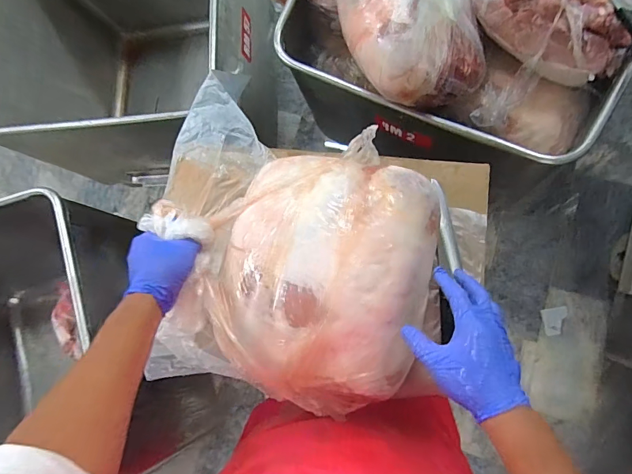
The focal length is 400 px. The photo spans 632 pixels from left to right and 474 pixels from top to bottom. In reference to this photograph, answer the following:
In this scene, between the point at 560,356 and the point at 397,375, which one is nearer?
the point at 397,375

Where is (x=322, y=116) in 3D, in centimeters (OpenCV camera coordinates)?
(2.1, -31.6, 103.2)

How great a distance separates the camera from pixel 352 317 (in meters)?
0.47

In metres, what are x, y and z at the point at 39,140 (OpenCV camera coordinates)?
(-0.705, -0.248, 1.077)

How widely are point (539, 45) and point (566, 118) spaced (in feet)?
0.50

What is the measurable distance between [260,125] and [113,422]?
0.93 meters

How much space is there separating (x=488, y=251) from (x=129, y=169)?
1188 mm

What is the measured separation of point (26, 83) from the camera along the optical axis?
43.25 inches

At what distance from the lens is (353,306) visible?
18.57 inches

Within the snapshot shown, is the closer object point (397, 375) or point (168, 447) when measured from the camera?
point (397, 375)

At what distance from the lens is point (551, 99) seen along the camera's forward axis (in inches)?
29.69

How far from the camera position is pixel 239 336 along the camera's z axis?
0.53m

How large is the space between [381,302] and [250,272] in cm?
17.3

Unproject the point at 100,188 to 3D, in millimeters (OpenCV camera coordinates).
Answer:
(-853, -197, 1658)

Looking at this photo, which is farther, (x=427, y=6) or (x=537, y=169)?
(x=537, y=169)

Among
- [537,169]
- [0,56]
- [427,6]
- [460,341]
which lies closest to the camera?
[460,341]

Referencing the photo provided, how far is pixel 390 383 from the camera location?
0.52m

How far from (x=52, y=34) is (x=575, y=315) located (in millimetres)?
1772

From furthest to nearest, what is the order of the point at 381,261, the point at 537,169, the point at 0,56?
the point at 0,56 > the point at 537,169 > the point at 381,261

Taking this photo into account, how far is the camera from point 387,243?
488mm

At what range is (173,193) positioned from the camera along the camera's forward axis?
29.30 inches

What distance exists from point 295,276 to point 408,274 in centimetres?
14.4

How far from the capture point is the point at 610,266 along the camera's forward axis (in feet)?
3.97
